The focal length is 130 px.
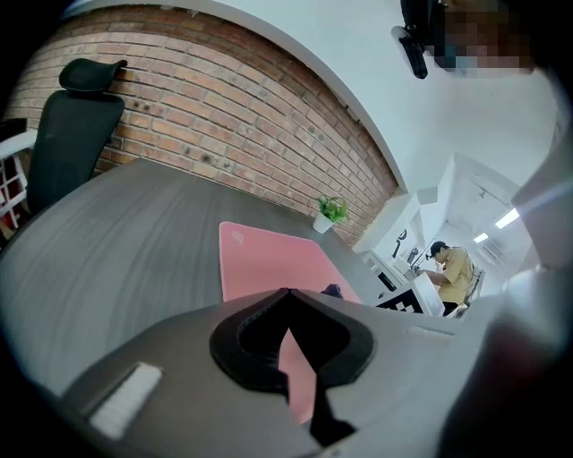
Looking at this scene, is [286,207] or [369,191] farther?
[369,191]

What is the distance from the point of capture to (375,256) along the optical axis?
1.106 meters

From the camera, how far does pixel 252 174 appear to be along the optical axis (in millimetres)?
634

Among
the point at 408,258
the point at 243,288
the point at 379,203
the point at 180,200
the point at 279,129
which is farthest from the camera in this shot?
the point at 408,258

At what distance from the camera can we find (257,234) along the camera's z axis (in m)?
0.404

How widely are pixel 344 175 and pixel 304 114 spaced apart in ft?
1.520

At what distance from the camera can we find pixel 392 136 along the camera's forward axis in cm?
62.9

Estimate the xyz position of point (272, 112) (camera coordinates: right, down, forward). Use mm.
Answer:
(-71, -507, 498)

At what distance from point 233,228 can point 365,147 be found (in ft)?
3.139

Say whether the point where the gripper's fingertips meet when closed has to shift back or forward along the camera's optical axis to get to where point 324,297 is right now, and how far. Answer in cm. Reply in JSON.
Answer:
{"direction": "back", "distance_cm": 2.2}

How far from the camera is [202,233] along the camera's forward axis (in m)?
0.288

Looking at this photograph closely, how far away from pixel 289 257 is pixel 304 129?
61.5 cm

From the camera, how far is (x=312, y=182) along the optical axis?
785 millimetres

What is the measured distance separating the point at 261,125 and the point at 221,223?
47.6 cm

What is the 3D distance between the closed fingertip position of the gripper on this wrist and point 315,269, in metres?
0.324

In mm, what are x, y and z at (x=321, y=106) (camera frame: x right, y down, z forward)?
(169, -602, 545)

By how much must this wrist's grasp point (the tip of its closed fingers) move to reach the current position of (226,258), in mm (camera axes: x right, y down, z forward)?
(-141, 17, 158)

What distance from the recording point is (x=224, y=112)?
43.1cm

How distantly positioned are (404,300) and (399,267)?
1.423 m

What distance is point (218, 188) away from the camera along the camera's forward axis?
21.31 inches

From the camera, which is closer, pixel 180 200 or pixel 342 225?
pixel 180 200

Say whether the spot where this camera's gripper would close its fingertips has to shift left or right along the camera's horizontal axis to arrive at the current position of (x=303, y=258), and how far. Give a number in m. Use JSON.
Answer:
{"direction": "right", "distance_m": 0.042}

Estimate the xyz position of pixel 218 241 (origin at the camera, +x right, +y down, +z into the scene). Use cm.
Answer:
(-16.5, 3.8, 29.8)

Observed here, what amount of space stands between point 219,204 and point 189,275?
0.301 meters

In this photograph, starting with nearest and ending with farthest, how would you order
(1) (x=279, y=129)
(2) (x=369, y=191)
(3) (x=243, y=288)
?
1. (3) (x=243, y=288)
2. (1) (x=279, y=129)
3. (2) (x=369, y=191)

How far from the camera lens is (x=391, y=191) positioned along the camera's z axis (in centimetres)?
116.5
